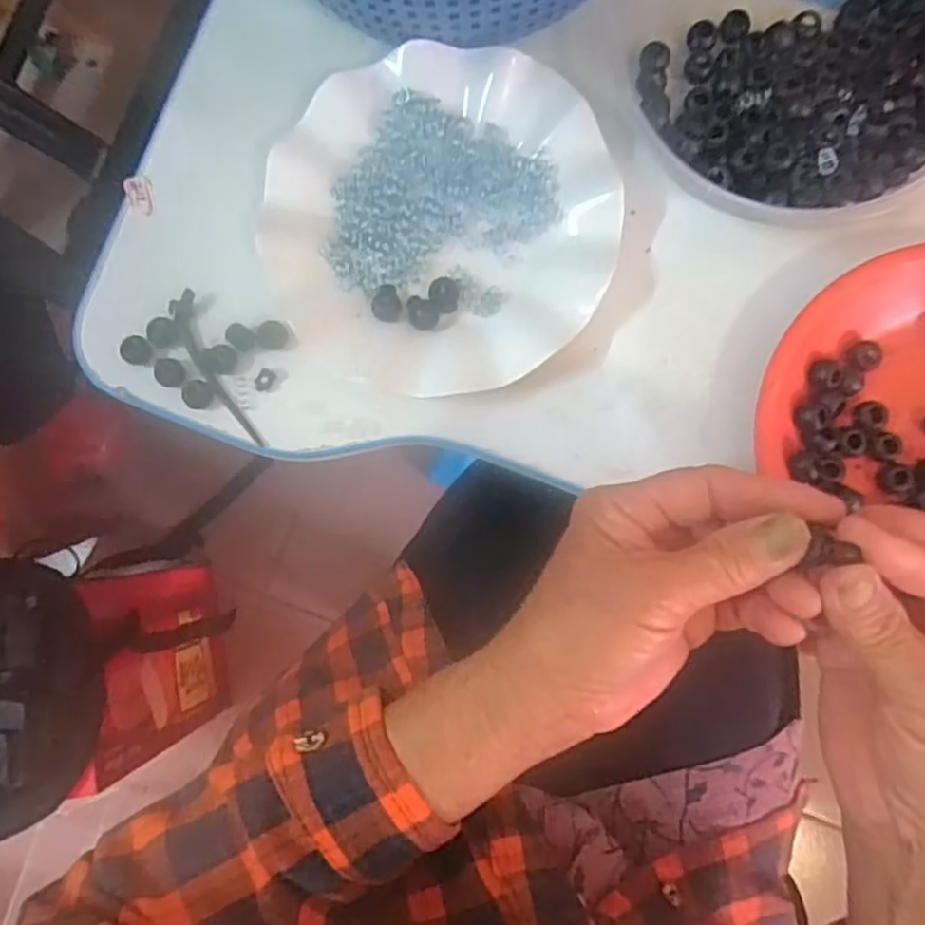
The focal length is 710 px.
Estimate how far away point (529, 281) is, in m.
0.36
